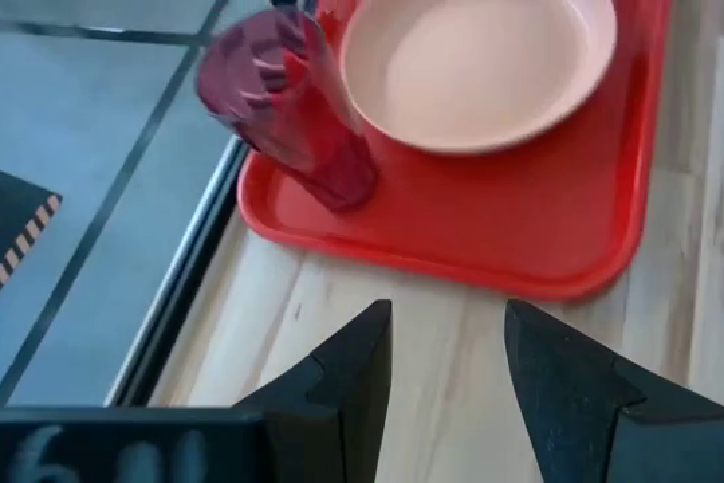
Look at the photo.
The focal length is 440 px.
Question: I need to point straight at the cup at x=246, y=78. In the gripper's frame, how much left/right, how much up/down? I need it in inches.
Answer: In the gripper's own frame, pointing the fingers straight at the cup at x=246, y=78 calls for a shift of 5.1 inches left and 2.4 inches up.

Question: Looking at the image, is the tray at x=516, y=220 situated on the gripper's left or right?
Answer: Right, I think.

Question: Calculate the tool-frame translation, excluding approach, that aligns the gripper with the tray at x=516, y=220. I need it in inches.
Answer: The gripper should go 2.9 inches right and 1.9 inches down.

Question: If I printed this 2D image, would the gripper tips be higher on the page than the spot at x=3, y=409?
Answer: Yes.

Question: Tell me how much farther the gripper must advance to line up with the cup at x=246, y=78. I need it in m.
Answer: 0.229 metres or so.

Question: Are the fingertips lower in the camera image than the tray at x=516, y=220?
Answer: Yes.

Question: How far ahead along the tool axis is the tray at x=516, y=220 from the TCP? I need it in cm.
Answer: The tray at x=516, y=220 is 25.0 centimetres ahead.

